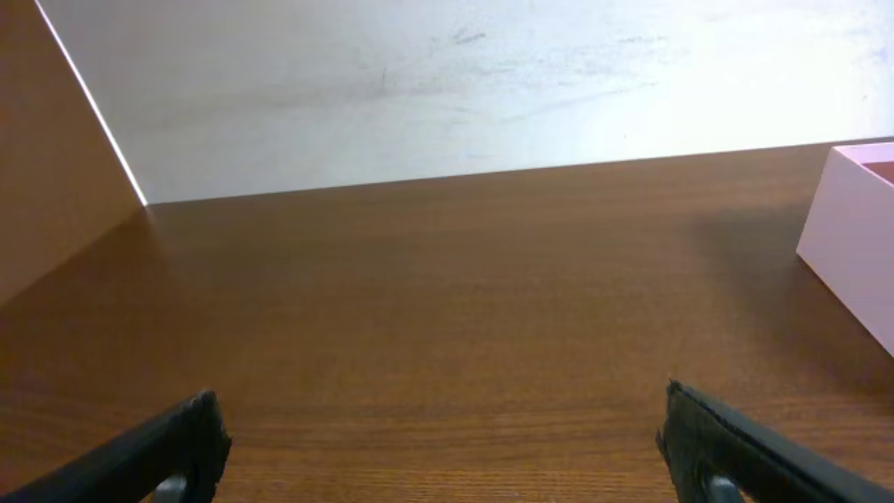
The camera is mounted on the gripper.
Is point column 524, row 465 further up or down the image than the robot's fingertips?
down
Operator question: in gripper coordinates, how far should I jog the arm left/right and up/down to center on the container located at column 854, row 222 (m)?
right: 0.280, down: 0.045
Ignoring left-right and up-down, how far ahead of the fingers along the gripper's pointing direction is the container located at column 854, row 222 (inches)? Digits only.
8.5
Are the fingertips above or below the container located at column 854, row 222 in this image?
below
